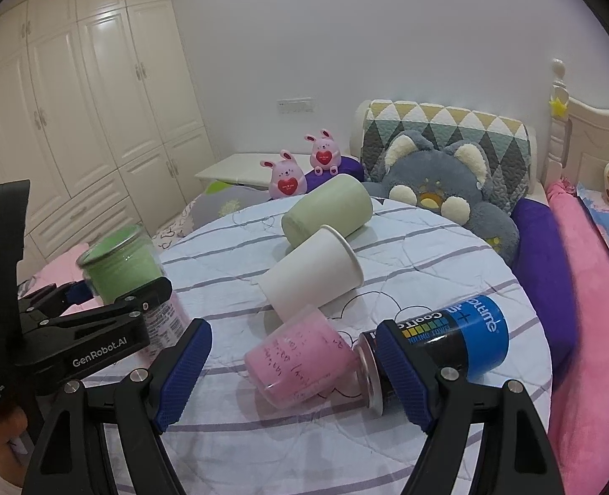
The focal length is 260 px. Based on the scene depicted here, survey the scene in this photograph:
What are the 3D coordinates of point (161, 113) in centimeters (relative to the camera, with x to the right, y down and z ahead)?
(-105.2, -102.0, 152.6)

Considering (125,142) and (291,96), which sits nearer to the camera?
(291,96)

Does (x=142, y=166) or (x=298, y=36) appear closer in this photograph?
(x=298, y=36)

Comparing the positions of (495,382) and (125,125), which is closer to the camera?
(495,382)

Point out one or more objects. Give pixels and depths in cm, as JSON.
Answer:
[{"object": "pink cup", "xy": [301, 363], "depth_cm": 16.3}]

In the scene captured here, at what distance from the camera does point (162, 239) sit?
1.33 m

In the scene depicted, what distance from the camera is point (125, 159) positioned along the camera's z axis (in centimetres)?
142.6

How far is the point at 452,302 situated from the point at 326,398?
0.16 metres

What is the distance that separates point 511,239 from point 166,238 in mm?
1575

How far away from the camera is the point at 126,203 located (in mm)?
1524

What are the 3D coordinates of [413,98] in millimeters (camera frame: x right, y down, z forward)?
(476, -645, 915)

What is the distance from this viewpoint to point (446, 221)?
1.144 feet

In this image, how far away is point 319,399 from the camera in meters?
0.19

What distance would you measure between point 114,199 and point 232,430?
6.115ft

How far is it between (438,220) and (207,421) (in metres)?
0.39

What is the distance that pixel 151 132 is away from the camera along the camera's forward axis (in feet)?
4.99

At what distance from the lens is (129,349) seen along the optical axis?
103 mm

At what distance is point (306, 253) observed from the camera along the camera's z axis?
24.4cm
